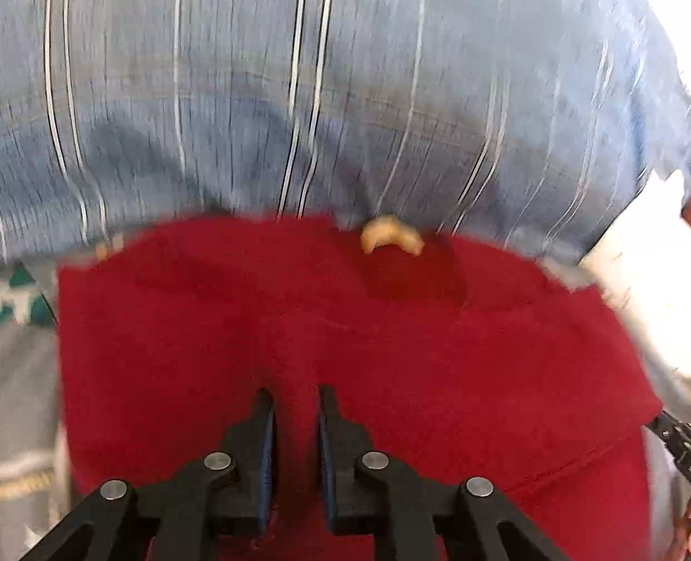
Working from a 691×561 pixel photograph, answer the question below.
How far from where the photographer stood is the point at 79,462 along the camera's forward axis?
0.273 ft

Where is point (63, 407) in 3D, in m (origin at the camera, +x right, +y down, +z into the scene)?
(-0.108, 0.048, 0.093)

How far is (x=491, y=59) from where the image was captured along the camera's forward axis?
206mm

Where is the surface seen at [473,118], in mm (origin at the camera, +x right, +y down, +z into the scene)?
(99, -121, 225)

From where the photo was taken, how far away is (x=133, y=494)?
0.054 m

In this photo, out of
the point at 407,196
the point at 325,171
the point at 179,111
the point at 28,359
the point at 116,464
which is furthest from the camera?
the point at 407,196

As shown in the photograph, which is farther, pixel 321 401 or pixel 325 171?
pixel 325 171

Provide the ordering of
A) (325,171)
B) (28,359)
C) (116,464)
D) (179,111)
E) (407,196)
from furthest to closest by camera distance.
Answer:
(407,196)
(325,171)
(179,111)
(28,359)
(116,464)

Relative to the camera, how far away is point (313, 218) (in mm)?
235

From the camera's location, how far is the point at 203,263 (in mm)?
163

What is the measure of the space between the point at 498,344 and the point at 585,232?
295mm

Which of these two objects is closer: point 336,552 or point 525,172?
point 336,552

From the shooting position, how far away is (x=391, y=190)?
24.5 centimetres

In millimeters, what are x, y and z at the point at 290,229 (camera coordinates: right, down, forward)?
(-34, -32, 214)

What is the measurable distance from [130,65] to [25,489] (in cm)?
21.8

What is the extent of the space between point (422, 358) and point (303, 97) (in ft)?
0.513

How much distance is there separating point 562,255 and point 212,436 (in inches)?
16.41

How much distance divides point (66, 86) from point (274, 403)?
0.648 ft

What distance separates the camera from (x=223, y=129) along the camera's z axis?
0.567 feet

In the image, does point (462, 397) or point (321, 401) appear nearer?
point (321, 401)

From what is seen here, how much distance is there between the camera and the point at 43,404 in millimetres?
106

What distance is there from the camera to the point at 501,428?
138 mm

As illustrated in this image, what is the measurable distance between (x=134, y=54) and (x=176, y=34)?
2.5 centimetres
